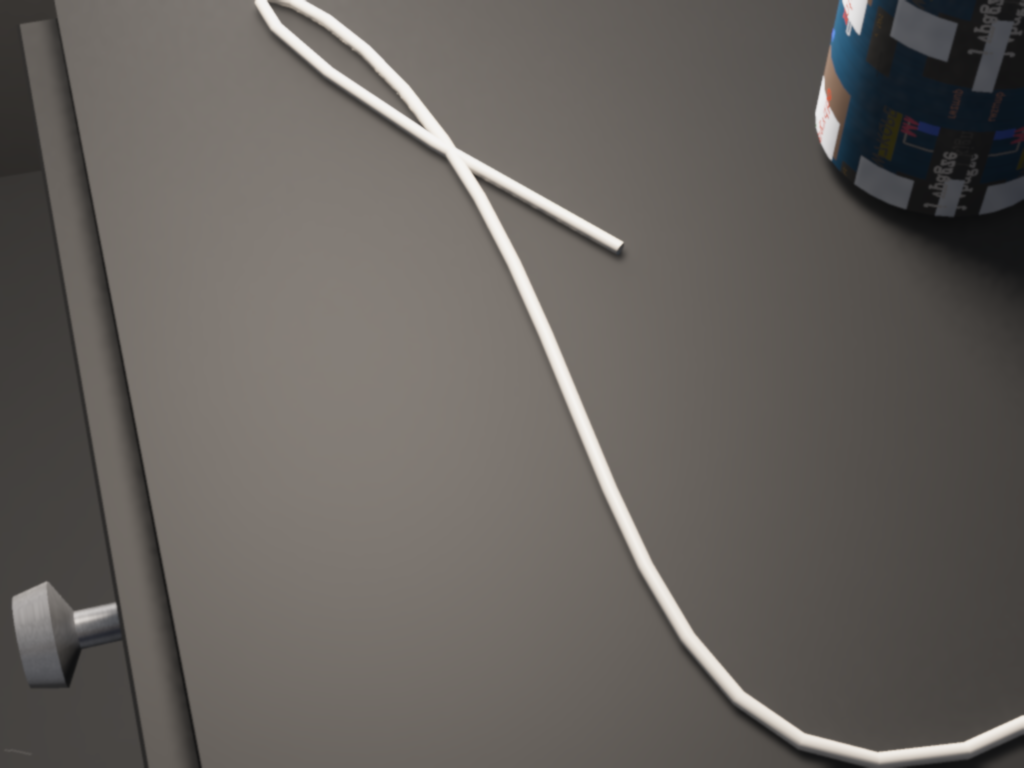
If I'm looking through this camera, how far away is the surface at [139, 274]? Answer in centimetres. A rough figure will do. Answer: About 45 cm.
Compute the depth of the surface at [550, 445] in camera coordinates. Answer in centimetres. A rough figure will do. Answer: About 42 cm.
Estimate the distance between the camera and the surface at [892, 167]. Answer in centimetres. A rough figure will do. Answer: About 45 cm.
